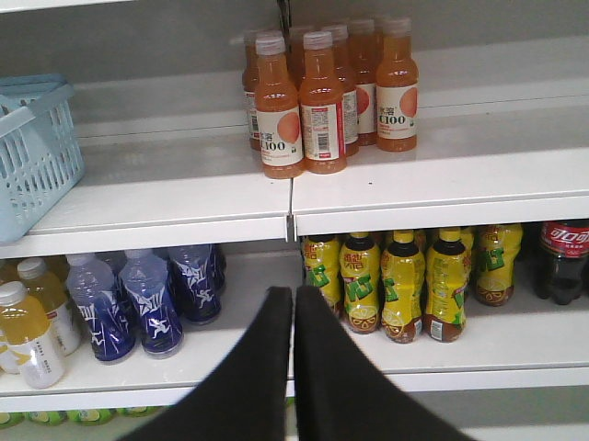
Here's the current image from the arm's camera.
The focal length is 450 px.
Estimate the distance that separates the point at x=378, y=411 and the point at x=120, y=404. I need it in mm. Leave out the unit.
801

Estimate the distance that separates the point at x=113, y=338 and the point at x=133, y=347. I need it in mm. Leave out the unit.
54

Estimate the distance that separates the point at x=241, y=105 and the point at x=255, y=283. I need it in mm. Leave out the unit.
366

What is the depth value of the point at x=241, y=105, in mm? Leave out the unit.
878

I need to know: is the point at x=120, y=404 over 1000 mm from the camera? Reply YES or NO.
NO

What distance separates the point at x=113, y=338 from the camera, in mm? Leave out the unit.
774

Tell me how far into the scene the point at x=255, y=283 sits, measured from the camera. I need it in mm. Leave out the unit.
953

